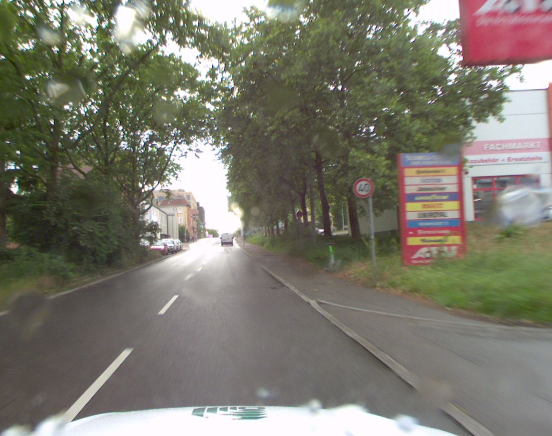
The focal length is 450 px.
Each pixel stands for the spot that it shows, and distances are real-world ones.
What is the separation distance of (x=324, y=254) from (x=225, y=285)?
23.1 feet

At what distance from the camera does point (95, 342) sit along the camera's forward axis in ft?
20.5

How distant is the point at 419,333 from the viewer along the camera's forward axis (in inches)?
277

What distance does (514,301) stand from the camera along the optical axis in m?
8.12

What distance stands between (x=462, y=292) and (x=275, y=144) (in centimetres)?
1384

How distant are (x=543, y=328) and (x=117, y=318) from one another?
23.0 feet

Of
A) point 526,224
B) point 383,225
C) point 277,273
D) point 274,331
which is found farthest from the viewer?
point 383,225

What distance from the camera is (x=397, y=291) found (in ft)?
36.1

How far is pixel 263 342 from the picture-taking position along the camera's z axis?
654cm

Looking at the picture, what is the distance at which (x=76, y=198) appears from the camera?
16.9 meters

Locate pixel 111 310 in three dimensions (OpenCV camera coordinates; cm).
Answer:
(-361, 199, 930)

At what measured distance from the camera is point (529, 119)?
28.3m

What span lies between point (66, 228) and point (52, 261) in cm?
252

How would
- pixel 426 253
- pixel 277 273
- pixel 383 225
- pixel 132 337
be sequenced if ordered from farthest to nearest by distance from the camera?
1. pixel 383 225
2. pixel 277 273
3. pixel 426 253
4. pixel 132 337

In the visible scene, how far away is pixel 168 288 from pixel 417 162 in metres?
8.59

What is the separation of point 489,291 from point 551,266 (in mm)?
1720

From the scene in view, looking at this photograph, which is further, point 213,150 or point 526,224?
point 213,150

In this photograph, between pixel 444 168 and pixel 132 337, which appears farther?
pixel 444 168

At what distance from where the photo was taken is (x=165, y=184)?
3792 cm

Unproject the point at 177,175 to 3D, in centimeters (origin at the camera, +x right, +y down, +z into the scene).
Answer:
(-910, -375, 3980)

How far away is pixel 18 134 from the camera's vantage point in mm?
13616

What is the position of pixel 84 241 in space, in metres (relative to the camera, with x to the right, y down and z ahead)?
(-6.91, 0.81, 15.32)

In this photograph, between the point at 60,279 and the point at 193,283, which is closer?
the point at 60,279
